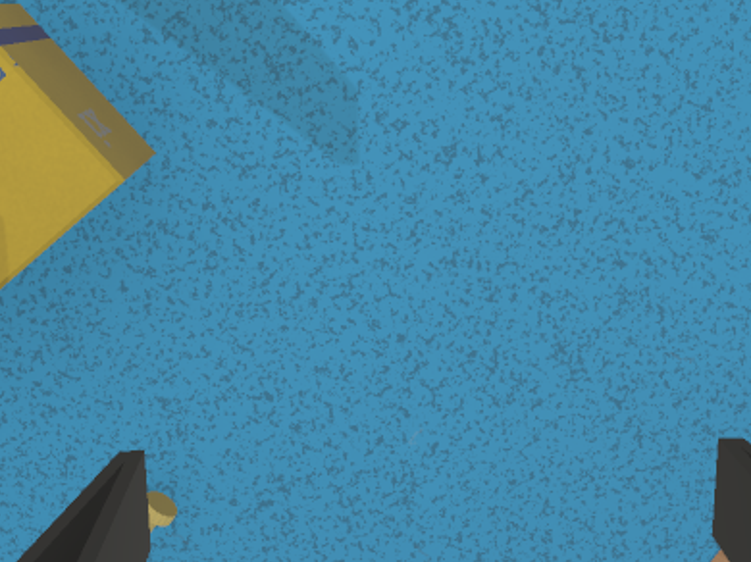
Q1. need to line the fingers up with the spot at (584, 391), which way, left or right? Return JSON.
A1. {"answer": "right"}

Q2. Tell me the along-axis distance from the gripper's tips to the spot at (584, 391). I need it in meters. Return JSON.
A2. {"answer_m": 0.068}

